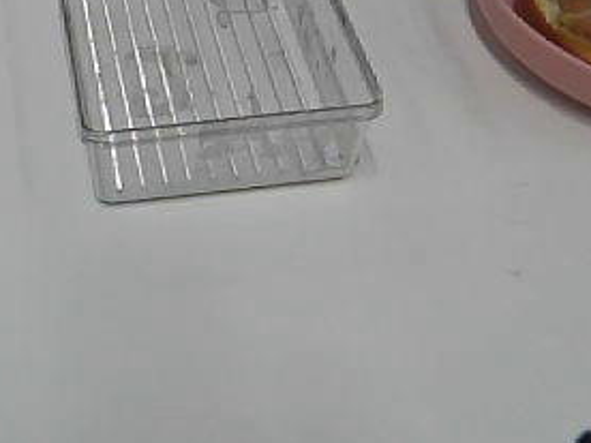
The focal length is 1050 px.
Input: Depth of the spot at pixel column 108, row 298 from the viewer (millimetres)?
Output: 440 millimetres
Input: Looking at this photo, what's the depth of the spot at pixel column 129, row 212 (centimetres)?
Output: 47.3 centimetres
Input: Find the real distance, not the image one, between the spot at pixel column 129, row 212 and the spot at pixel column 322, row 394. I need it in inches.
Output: 4.8 inches
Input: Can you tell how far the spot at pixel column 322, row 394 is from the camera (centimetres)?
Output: 42.1 centimetres
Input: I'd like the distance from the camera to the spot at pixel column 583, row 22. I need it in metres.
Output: 0.540 metres
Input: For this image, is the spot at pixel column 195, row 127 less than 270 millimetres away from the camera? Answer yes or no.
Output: No
